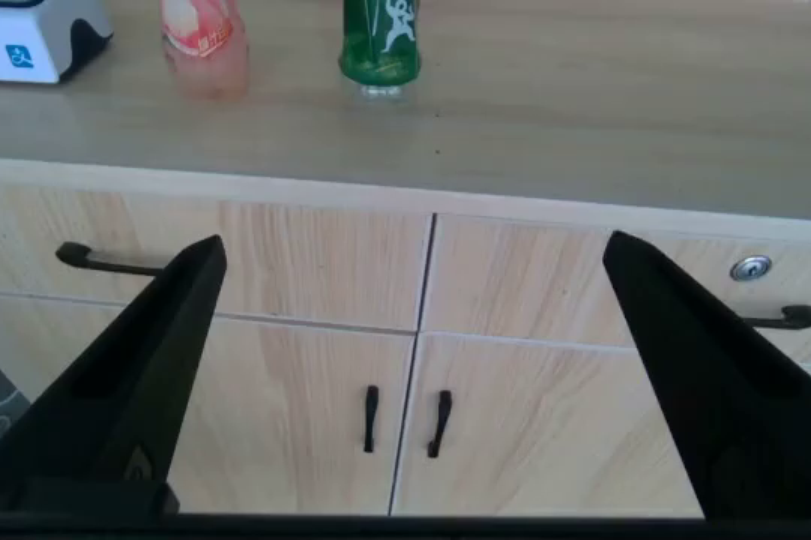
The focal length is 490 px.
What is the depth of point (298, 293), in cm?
42.4
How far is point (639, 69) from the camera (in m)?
0.49
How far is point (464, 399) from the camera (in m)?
0.55
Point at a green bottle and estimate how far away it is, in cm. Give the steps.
Pixel: (379, 62)
Edges: (344, 43), (416, 43)
Apparent size = 416 - 344 = 72 px
True size ≈ 5.7 cm
Distance = focal length × true size / apparent size = 490 × 5.7 / 72 = 38.8 cm
